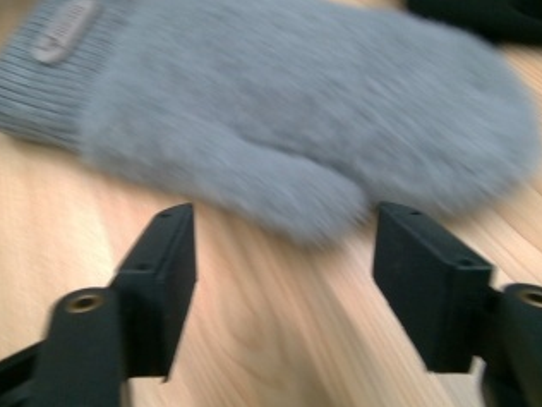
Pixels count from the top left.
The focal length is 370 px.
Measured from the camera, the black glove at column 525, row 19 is 17.3 cm away.
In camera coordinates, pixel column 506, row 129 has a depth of 12.9 cm.
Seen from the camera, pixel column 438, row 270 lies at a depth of 7.4 cm.
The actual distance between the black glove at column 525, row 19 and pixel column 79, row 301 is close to 20.9 cm.
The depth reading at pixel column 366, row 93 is 13.3 cm.
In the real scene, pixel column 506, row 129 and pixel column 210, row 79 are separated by 10.6 cm, point to point.
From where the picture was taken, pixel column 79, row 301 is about 6.2 cm away.
